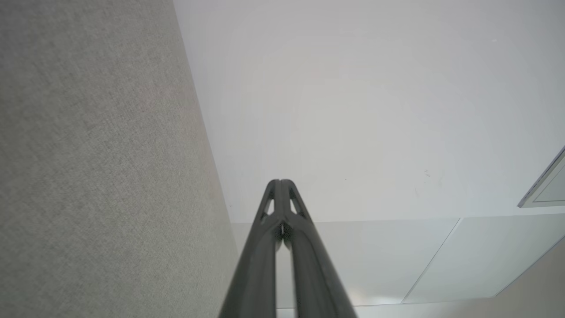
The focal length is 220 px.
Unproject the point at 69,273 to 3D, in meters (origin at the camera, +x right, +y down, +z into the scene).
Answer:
(-0.133, 0.077, 0.130)

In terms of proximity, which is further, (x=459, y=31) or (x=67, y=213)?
(x=459, y=31)

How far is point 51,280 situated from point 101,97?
0.400 ft

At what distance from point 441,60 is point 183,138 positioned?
50.6 centimetres

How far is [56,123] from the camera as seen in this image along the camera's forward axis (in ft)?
0.41

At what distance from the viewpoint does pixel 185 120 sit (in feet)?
0.94

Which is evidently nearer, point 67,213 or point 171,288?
point 67,213

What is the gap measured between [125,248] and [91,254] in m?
0.03

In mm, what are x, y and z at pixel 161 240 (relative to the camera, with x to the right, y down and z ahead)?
(-122, 92, 223)

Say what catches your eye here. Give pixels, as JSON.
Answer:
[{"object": "table", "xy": [397, 256]}]

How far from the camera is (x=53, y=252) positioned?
121 millimetres

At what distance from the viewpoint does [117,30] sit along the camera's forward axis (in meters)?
0.17

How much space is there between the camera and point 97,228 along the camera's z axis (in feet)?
0.49

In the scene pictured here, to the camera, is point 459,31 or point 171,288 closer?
point 171,288

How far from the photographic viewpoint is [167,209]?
0.771 ft

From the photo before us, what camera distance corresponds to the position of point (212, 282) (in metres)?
0.37

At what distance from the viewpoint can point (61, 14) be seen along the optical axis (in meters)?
0.13

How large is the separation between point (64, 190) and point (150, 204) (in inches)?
3.32
